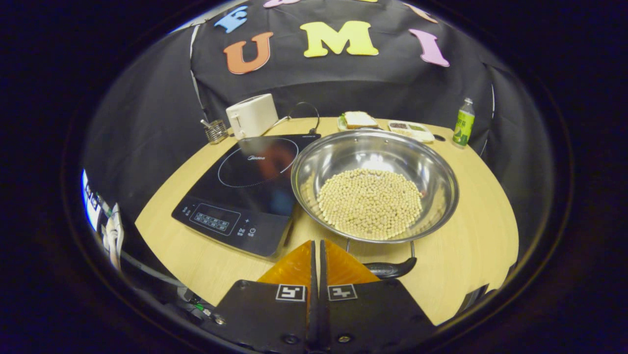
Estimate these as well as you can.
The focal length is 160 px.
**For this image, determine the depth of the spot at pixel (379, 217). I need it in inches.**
9.1

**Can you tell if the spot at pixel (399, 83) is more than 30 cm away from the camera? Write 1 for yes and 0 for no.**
1

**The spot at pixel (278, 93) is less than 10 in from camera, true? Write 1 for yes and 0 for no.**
0

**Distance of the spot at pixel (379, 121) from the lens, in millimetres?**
578

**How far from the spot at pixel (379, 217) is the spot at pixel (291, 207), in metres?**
0.138

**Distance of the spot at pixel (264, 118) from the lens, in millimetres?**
553

